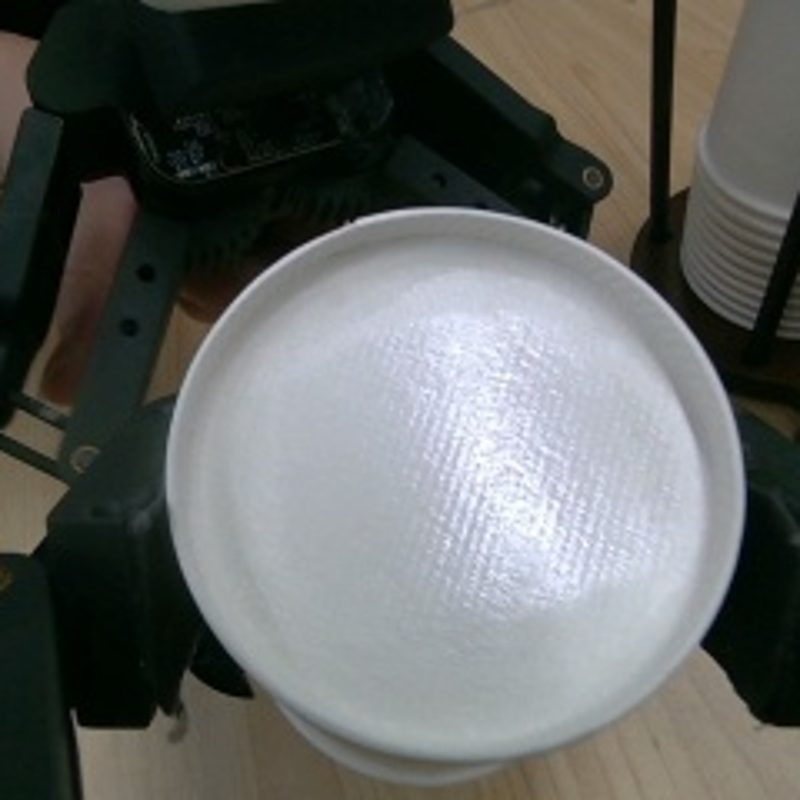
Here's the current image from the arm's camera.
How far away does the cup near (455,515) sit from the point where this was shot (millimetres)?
73 millimetres
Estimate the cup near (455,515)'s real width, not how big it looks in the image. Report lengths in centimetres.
5.6 centimetres
